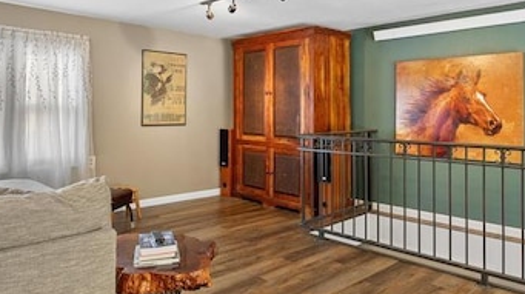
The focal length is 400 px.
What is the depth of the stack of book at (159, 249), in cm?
187.3
